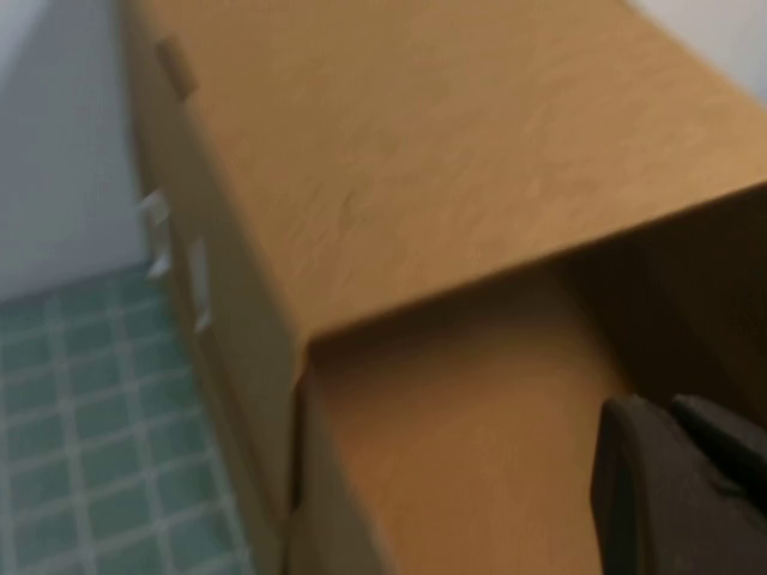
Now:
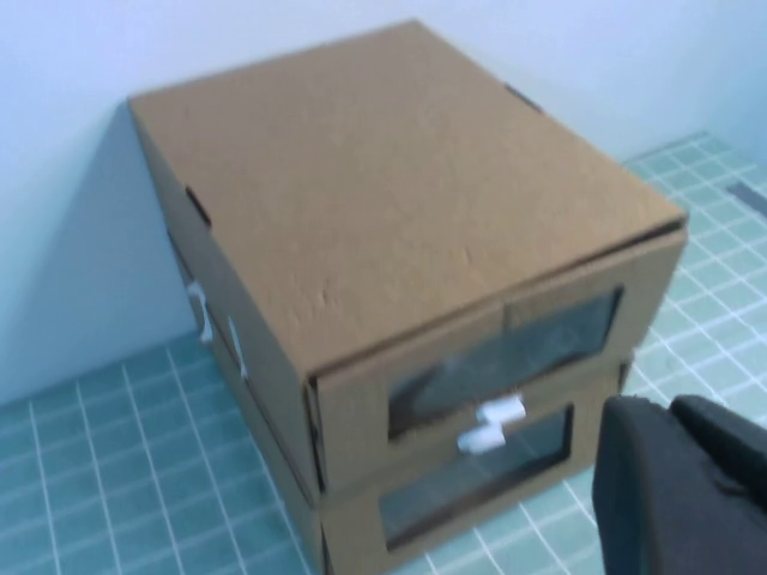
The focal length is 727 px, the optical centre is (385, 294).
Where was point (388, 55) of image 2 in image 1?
out of view
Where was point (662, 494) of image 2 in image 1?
on the gripper
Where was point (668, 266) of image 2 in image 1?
out of view
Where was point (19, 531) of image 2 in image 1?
out of view
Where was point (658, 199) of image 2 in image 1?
out of view
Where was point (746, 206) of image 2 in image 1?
out of view
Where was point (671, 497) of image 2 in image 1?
on the gripper
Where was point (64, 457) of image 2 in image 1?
out of view
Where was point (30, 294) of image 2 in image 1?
out of view
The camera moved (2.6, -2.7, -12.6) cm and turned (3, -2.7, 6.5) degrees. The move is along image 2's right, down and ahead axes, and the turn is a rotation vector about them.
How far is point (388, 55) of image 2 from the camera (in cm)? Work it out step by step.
Same point in image 1: out of view, so can't triangulate
Depth by eye ≈ 66.0 cm
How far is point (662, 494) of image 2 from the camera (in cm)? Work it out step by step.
Same point in image 1: it moves with the camera, so can't triangulate
Depth by eye ≈ 8.7 cm
